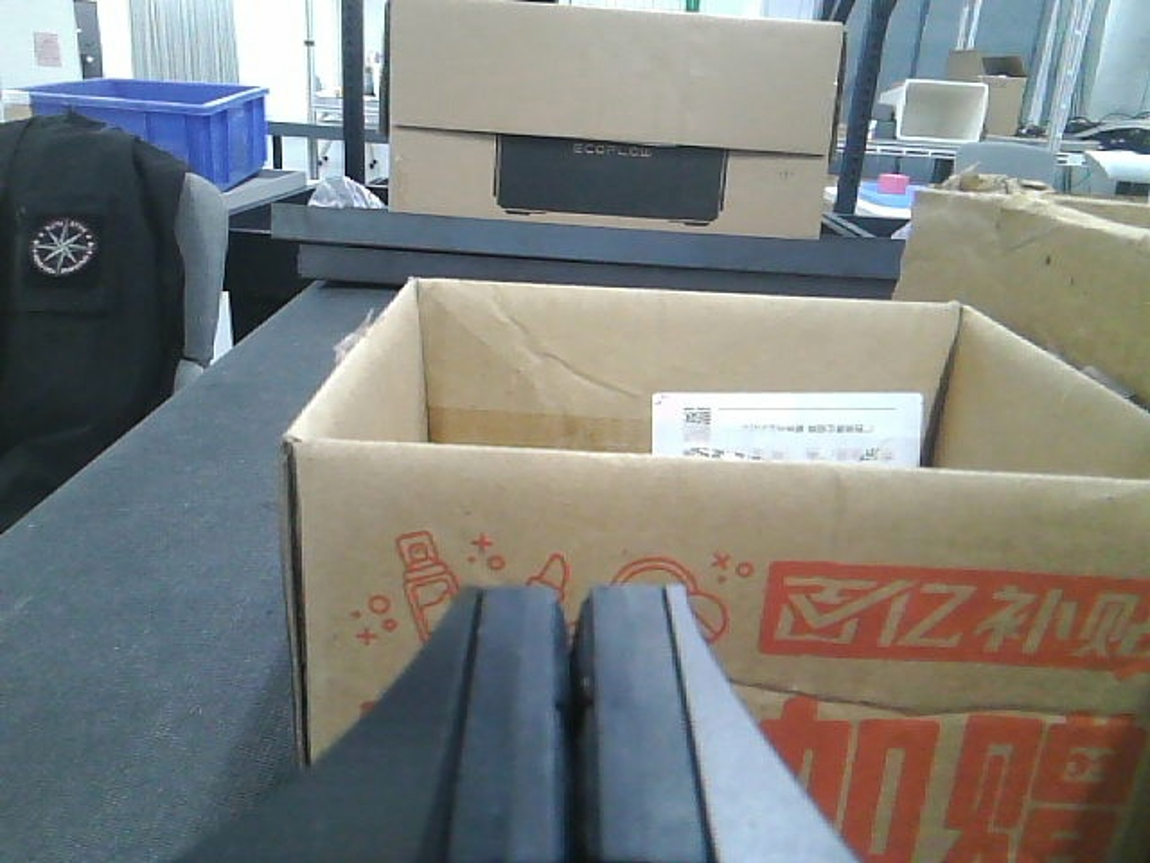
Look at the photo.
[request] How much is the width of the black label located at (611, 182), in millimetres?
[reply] roughly 75 mm
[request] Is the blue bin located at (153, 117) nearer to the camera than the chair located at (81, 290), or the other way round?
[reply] the chair
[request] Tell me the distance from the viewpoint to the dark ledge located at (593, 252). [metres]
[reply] roughly 0.935 m
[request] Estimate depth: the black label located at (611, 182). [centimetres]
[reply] roughly 94.0 cm
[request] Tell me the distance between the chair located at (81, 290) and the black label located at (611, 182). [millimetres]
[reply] roughly 593 mm
